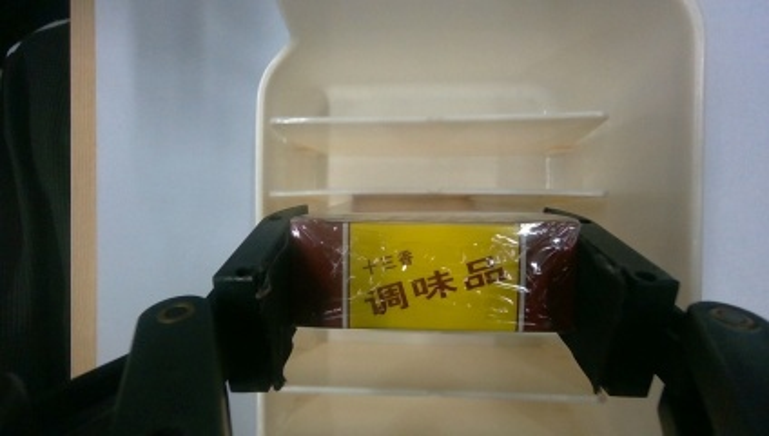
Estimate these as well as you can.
Q: Not the length, the width: how wide is the brown-and-yellow seasoning box?
[A] 1.6 inches
[B] 0.9 inches
A: B
Q: How long is the brown-and-yellow seasoning box please?
[A] 2.3 inches
[B] 3.9 inches
A: A
